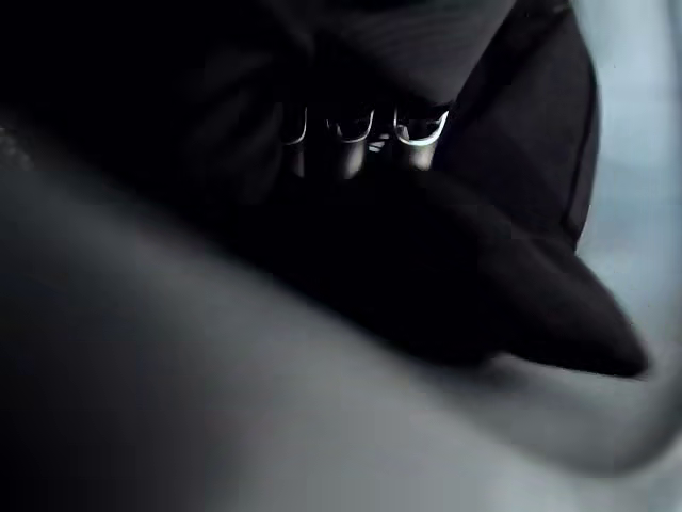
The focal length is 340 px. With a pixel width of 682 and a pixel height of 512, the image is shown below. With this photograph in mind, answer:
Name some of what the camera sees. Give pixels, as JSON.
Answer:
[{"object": "dark garment", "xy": [480, 289]}]

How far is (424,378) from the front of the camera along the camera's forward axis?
9.9cm

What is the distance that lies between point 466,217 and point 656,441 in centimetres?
8.3

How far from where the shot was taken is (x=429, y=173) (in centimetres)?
11.1

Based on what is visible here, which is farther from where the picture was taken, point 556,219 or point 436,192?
point 556,219

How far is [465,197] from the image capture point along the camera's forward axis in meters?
0.109

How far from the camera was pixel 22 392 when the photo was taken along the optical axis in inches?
1.26

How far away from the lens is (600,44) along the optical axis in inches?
6.92

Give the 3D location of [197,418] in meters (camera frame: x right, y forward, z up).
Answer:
(-0.015, 0.039, -0.017)

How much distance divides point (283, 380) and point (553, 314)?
0.082m

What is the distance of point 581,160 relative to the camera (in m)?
0.174

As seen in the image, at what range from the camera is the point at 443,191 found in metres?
0.110

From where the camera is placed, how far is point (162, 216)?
0.095 metres

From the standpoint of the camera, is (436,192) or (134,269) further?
(436,192)

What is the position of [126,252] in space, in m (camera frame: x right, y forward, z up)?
(-0.049, 0.083, 0.005)

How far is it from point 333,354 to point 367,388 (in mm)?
13

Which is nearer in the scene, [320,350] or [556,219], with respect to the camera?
[320,350]

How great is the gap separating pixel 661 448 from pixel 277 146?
138 millimetres
